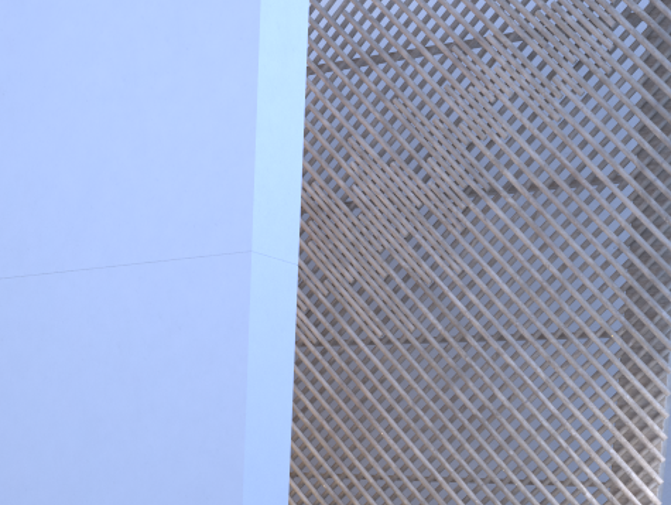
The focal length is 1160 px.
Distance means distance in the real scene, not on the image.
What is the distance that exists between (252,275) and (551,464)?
16.7 feet

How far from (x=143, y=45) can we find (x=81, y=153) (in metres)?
0.30

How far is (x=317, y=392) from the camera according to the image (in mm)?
7070

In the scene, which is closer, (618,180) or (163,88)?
(163,88)

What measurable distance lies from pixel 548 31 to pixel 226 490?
182 inches

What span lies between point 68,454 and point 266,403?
0.61 metres

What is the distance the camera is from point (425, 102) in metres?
7.10

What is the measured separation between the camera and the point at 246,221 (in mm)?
2853

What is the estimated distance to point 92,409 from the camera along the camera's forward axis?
3.03 metres

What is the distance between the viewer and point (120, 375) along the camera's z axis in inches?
118

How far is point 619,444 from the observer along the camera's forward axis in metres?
6.33

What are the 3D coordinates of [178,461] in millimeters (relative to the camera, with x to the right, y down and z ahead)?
(-381, 492, 2847)

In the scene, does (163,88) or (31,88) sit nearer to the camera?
(163,88)

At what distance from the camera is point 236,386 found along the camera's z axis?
2.79 meters

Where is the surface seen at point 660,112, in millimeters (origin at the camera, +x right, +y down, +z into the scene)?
(1604, -621, 6515)

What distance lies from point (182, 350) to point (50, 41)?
924mm

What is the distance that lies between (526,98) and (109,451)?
435cm

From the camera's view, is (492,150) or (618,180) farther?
(492,150)

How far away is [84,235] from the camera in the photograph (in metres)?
3.13

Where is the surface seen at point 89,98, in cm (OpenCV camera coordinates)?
(-63, -37, 319)

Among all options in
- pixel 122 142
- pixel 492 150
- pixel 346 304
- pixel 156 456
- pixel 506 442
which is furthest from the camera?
pixel 492 150

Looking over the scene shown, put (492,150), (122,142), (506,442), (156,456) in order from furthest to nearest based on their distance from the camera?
(492,150) > (506,442) > (122,142) > (156,456)

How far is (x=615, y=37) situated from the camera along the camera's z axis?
670 centimetres
